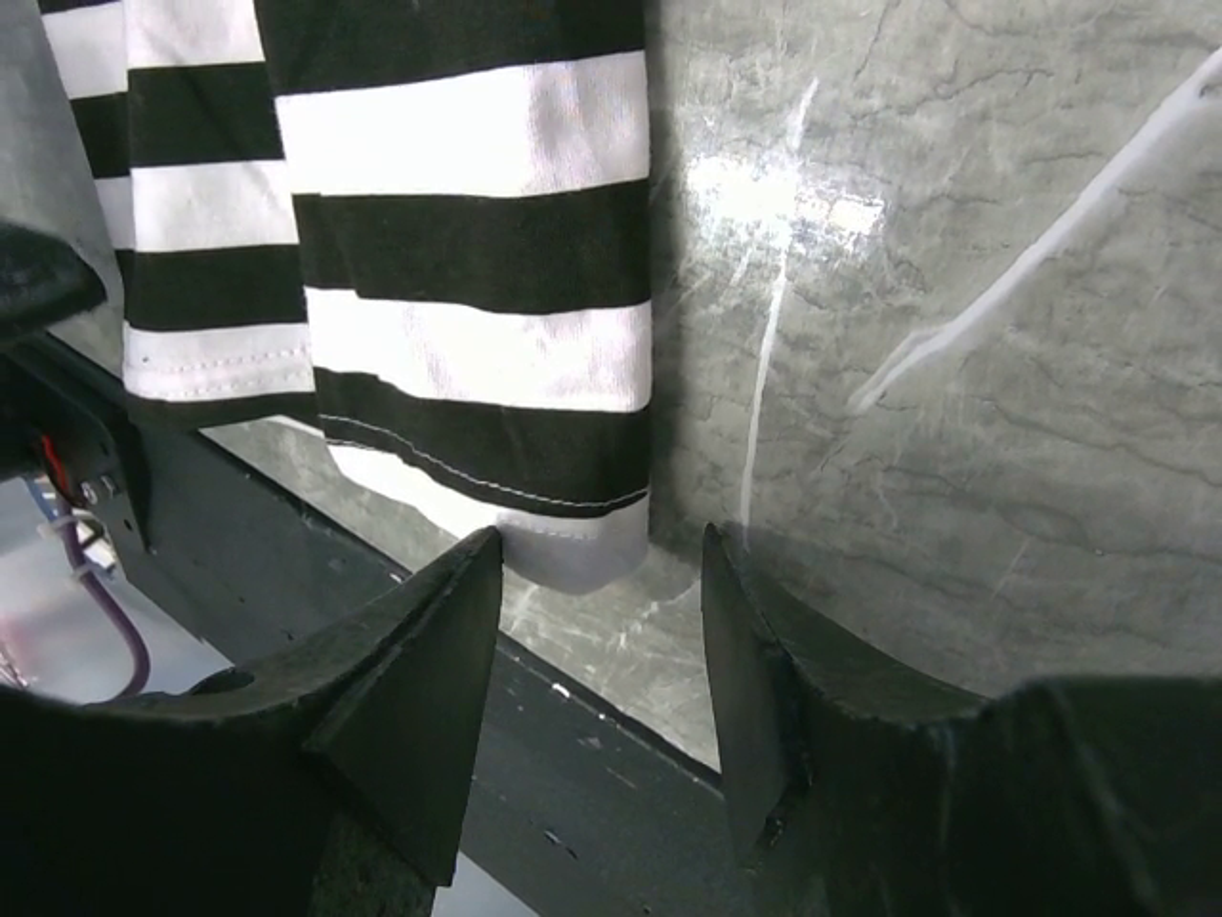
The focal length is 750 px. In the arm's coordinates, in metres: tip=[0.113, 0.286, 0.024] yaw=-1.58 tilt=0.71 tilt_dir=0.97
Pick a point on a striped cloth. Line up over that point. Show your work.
Striped cloth: at (375, 205)
Where the gripper would land: (599, 547)
Gap right in the picture: about -0.048 m
Gap up in the picture: about 0.062 m
Picture right, in the arm's axes = (cos(yaw), sin(yaw)) = (cos(-1.58), sin(-1.58)) = (-0.009, -1.000)
Picture up, in the arm's axes = (-sin(yaw), cos(yaw)) = (1.000, -0.009)
Move = gap right * picture right + gap up * picture up = -0.048 * (-0.009, -1.000) + 0.062 * (1.000, -0.009) = (0.062, 0.047) m
Target = tip + move = (0.113, 0.286) + (0.062, 0.047) = (0.175, 0.333) m
Length of the move = sqrt(0.062^2 + 0.047^2) = 0.078 m
Already lined up (within 0.02 m)? 0.078 >= 0.02, so no
